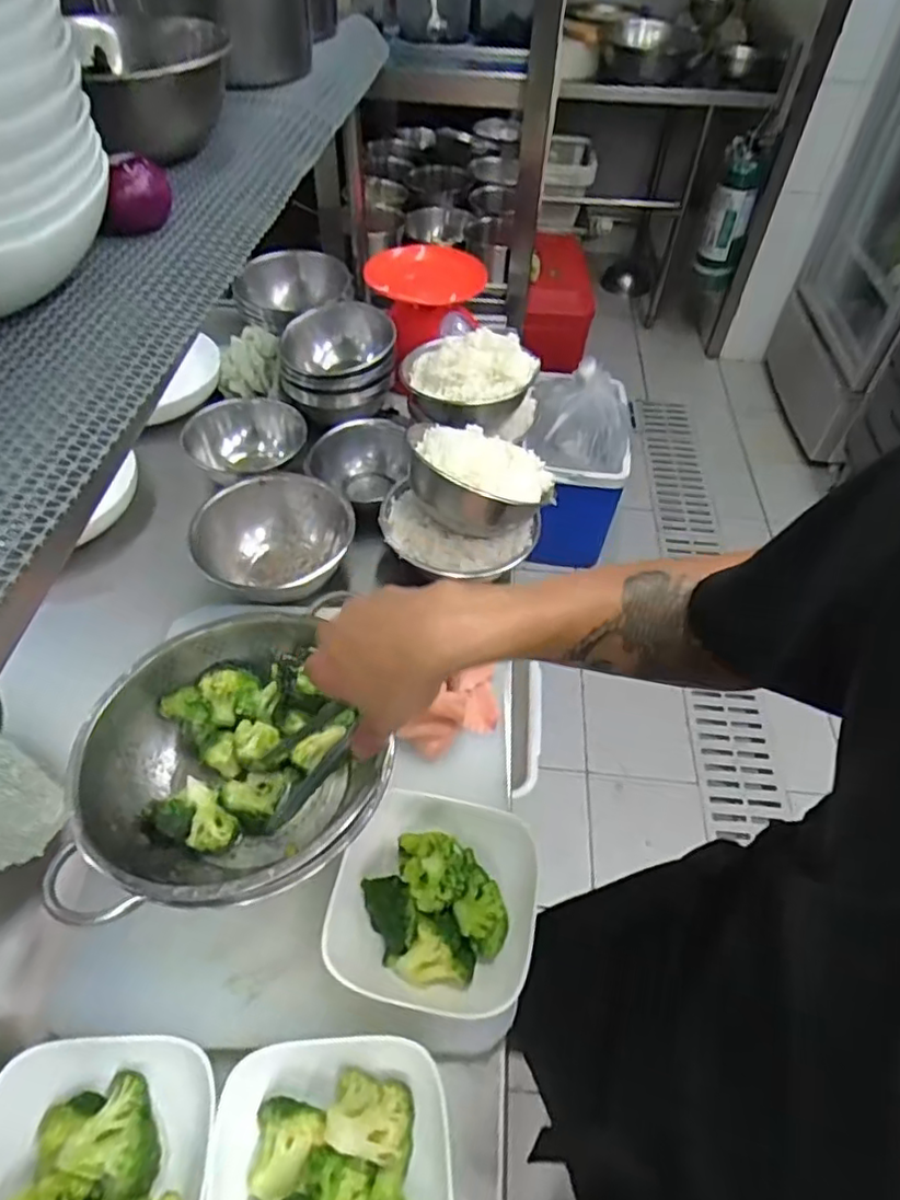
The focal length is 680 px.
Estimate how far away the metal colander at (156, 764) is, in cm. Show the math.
Edges: (68, 766), (393, 766)
True size: about 25.5 cm
Apparent size = 393 - 68 = 325 px
Depth = focal length * true size / apparent size = 680 * 25.5 / 325 = 53.4 cm
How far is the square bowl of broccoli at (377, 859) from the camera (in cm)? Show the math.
Edges: (428, 794), (430, 1015)
True size: about 16.5 cm
Apparent size = sqrt((430 - 428)^2 + (1015 - 794)^2) = 221 px
Depth = focal length * true size / apparent size = 680 * 16.5 / 221 = 50.8 cm
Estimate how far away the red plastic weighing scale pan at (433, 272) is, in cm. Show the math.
Edges: (363, 275), (487, 275)
True size: about 17.7 cm
Apparent size = 487 - 363 = 124 px
Depth = focal length * true size / apparent size = 680 * 17.7 / 124 = 97.1 cm
